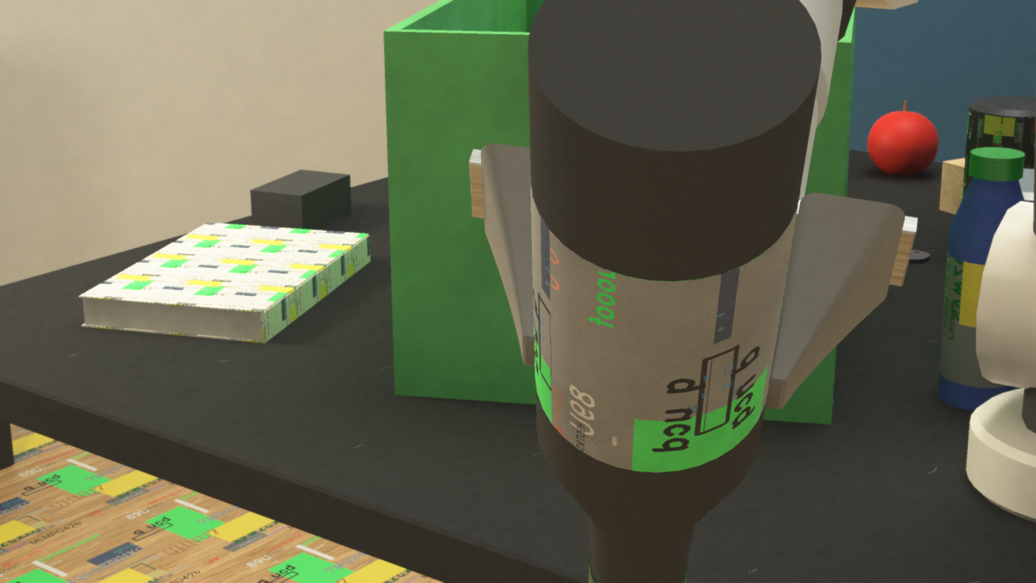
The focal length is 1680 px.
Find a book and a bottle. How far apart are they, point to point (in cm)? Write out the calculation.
Book: pixel (227, 282), depth ≈ 116.5 cm
Bottle: pixel (661, 254), depth ≈ 35.0 cm
Offset across the image ≈ 23.2 cm
Depth offset = 116.5 − 35.0 = 81.5 cm
Total distance = √(offset across the image² + depth offset²) = √(23.2² + 81.5²) = 84.7 cm
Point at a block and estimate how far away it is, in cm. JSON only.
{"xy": [302, 200], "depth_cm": 135.0}
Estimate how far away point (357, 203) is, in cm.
145.9
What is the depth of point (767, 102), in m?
0.33
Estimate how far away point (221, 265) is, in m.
1.21
